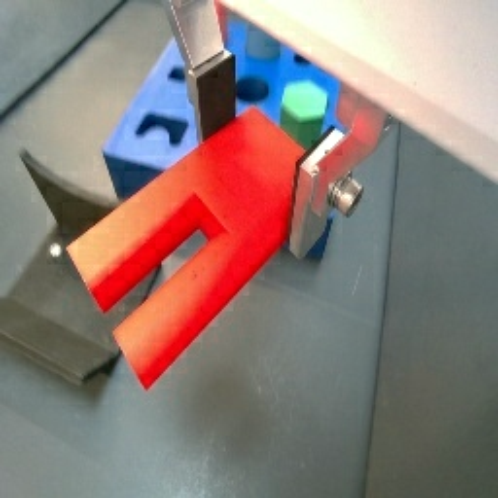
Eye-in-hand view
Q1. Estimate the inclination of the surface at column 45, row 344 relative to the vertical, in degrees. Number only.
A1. 39

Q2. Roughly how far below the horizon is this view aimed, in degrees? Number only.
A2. 54

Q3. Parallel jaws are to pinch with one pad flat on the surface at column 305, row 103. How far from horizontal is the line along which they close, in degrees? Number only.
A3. 90

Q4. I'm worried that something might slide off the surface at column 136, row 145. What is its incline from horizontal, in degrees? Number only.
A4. 0

